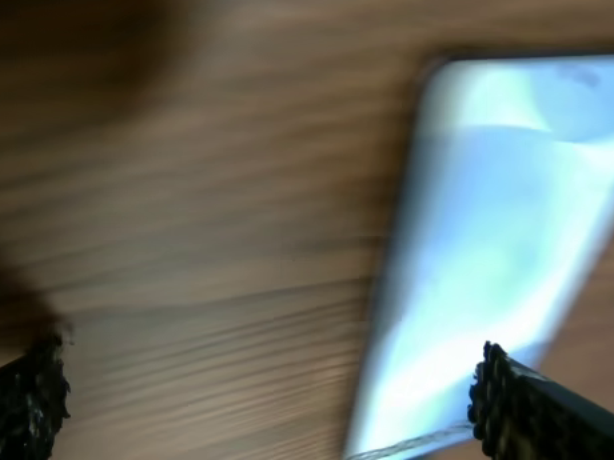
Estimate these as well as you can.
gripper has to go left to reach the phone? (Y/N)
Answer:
N
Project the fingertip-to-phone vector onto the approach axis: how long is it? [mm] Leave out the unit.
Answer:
42
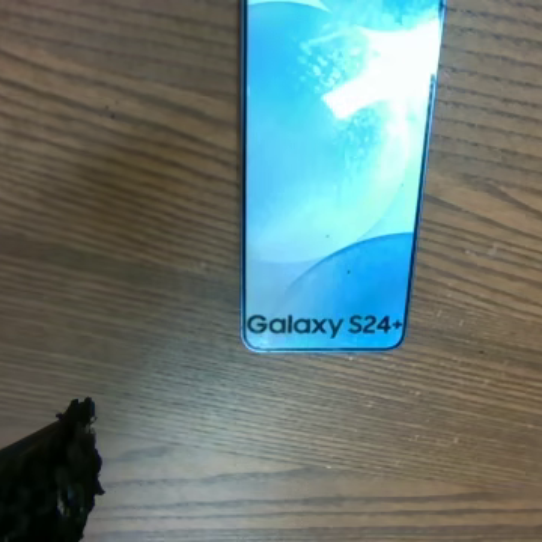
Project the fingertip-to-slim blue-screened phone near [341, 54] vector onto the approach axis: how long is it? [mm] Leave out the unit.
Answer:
131
